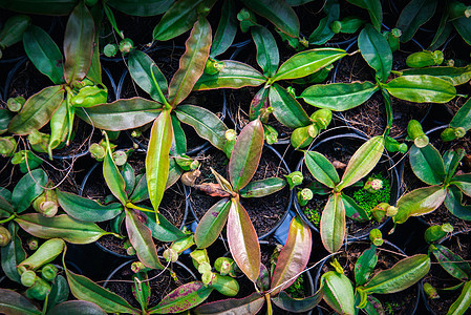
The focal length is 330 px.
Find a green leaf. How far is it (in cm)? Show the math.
Position in the image: (158, 158)
Edges: (155, 210), (164, 110)
Size in pixels = sqrt((164 - 155)^2 + (210 - 110)^2) = 100 px
Real size: about 9.5 cm
Depth = focal length * real size / size in pixels = 330 * 9.5 / 100 = 31.4 cm
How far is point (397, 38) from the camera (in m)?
0.36
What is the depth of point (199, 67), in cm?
32.3
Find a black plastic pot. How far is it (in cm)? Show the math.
Position in the image: (350, 149)
Edges: (322, 134), (386, 221)
Size in pixels = sqrt((386 - 322)^2 + (221 - 134)^2) = 108 px
Real size: about 12.1 cm
Depth = focal length * real size / size in pixels = 330 * 12.1 / 108 = 37.0 cm
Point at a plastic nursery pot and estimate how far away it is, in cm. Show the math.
Position in the image: (342, 158)
Edges: (327, 137), (368, 233)
Size in pixels = sqrt((368 - 327)^2 + (233 - 137)^2) = 104 px
Real size: about 11.8 cm
Depth = focal length * real size / size in pixels = 330 * 11.8 / 104 = 37.4 cm
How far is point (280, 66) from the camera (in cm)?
34.6
